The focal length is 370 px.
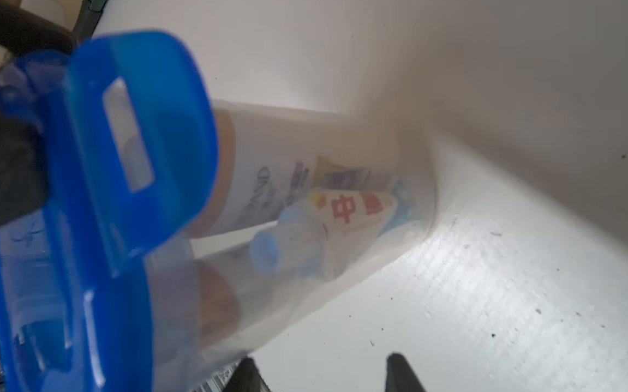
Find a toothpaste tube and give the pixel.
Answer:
[350, 211]

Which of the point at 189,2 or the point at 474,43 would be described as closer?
the point at 474,43

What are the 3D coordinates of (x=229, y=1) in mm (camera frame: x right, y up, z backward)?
(-58, 125, -242)

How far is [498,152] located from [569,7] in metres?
0.053

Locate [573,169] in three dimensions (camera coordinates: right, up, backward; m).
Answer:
(0.094, 0.009, -0.132)

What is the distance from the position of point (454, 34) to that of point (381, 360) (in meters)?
0.154

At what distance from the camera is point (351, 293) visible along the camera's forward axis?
0.207 metres

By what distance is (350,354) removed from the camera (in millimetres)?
214

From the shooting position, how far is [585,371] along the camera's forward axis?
140 mm

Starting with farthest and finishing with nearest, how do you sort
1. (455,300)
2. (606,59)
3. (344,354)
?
(344,354)
(455,300)
(606,59)

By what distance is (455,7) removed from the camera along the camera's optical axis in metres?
0.149

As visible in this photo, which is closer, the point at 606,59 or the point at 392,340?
the point at 606,59

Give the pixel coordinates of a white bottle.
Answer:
(264, 182)

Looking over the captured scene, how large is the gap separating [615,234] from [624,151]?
0.088 ft

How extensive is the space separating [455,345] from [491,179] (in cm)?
7.4

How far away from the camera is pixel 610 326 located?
0.133 meters

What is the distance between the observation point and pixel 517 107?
0.460 ft

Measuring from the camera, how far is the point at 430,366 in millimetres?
182

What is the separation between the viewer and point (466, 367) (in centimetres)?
16.9
